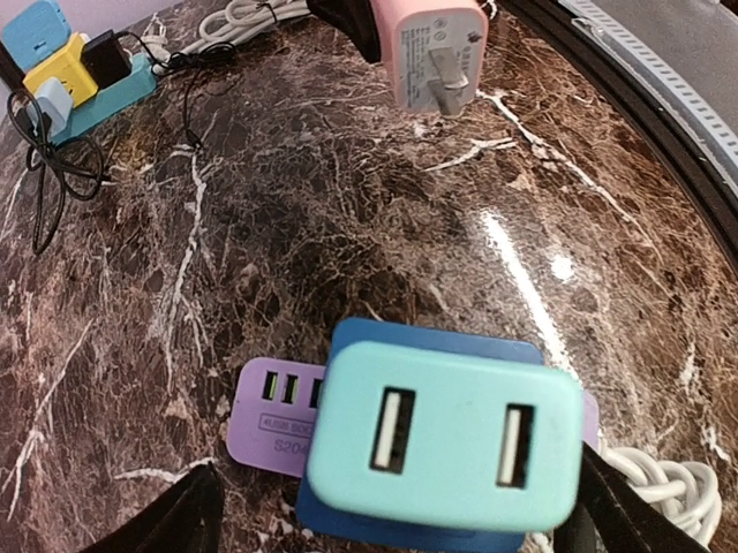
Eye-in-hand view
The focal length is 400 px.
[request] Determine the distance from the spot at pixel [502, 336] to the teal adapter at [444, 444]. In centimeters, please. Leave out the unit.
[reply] 15.4
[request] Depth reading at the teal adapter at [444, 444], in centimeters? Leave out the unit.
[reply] 5.1
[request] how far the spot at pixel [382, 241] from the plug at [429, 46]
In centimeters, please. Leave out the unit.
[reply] 13.9
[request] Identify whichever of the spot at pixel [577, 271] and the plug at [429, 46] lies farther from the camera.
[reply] spot at pixel [577, 271]
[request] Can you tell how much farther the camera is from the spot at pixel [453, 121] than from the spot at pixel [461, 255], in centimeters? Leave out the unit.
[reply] 4.7
